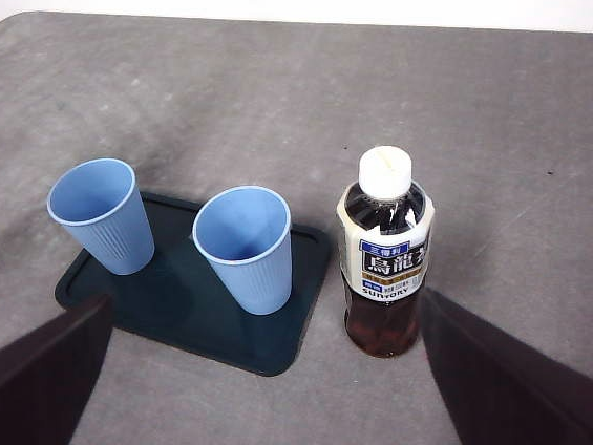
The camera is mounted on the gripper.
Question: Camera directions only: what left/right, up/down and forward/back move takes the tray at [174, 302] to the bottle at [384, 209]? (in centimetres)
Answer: 16.3 centimetres to the right, 10.0 centimetres up, 18.2 centimetres back

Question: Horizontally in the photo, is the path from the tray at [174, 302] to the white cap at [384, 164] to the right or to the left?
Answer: right

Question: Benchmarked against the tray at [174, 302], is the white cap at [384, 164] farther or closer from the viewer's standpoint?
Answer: closer

